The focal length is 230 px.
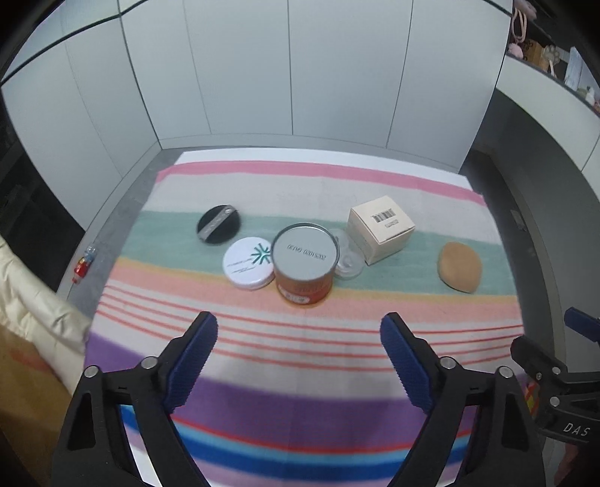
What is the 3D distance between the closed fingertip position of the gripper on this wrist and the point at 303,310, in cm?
8.9

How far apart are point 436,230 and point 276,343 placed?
0.243m

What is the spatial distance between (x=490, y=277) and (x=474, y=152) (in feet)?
5.430

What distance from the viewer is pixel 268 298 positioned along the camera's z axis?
0.736 feet

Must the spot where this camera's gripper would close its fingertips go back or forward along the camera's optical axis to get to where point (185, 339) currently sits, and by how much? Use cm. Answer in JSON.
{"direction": "back", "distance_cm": 4.8}

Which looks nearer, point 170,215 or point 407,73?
point 170,215

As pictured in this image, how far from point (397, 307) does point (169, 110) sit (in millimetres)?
1424

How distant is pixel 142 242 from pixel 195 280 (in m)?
0.112

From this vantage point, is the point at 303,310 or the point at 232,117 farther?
the point at 232,117

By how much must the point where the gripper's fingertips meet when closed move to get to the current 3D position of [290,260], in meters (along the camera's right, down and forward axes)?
(-0.006, -0.029, 0.049)

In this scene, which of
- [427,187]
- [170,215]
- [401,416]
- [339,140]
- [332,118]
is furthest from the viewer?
[339,140]

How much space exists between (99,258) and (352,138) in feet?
4.475

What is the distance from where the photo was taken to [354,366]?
0.187m

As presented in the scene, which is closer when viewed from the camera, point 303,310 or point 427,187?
point 303,310

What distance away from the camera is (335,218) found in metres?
0.276

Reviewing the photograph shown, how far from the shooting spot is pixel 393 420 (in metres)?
0.156

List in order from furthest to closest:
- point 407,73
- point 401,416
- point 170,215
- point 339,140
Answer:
point 339,140
point 407,73
point 170,215
point 401,416

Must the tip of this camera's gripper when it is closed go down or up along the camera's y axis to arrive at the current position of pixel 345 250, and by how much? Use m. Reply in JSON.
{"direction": "up", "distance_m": 0.037}

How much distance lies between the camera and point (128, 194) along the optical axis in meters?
1.013

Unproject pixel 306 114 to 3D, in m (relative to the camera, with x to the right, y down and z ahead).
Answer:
(0.037, -0.651, 0.943)

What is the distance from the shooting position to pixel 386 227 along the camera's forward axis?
214mm

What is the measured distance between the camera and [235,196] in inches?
11.78

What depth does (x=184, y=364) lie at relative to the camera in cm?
7.2

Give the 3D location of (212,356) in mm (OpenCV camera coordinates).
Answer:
(-81, 98, 192)

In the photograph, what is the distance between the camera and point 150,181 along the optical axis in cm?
105.2

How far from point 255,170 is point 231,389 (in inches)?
11.44

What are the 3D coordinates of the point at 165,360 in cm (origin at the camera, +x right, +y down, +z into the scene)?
(-4.9, 4.0, 6.8)
